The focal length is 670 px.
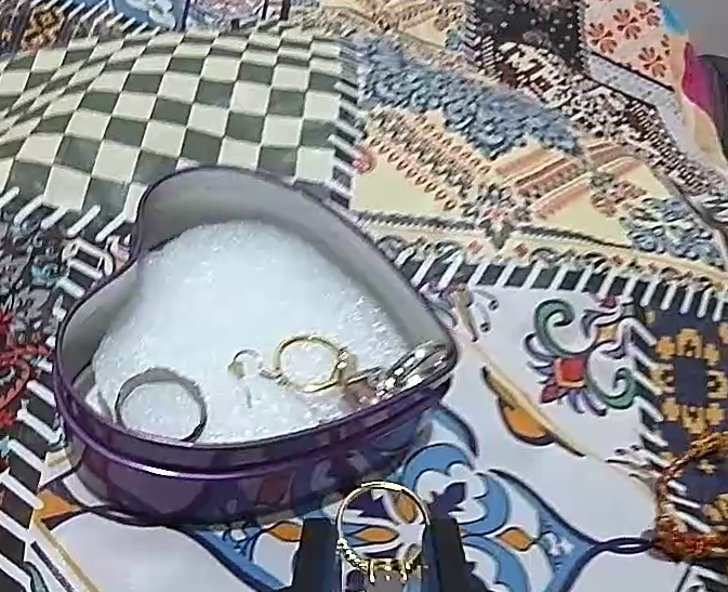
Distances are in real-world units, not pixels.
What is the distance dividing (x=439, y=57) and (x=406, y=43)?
0.033m

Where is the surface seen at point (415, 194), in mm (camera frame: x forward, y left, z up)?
(252, -20, 39)

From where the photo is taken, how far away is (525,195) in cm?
25.7

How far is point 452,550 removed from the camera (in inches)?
4.05

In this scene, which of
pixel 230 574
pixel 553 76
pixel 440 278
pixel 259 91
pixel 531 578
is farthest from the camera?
pixel 553 76

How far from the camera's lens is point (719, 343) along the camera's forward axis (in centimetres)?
24.9

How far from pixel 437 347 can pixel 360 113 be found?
5.18 inches

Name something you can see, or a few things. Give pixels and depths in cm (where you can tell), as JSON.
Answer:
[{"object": "silver ring", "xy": [162, 405]}, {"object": "brown-orange braided bracelet", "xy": [703, 505]}, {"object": "gold hoop earring", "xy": [308, 362]}, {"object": "purple heart-shaped tin", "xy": [265, 462], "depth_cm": 14.2}]

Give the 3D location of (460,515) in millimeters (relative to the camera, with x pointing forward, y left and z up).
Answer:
(173, -26, -59)

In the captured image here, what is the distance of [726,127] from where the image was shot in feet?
4.576

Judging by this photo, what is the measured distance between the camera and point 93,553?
13.7cm

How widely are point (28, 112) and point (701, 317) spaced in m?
0.288

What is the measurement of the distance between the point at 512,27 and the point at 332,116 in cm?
42.6

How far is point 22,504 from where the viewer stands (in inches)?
5.55

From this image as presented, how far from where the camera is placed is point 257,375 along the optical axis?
165 millimetres

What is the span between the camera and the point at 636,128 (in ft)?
2.006

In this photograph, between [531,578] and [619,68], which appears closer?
[531,578]

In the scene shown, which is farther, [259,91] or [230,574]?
[259,91]
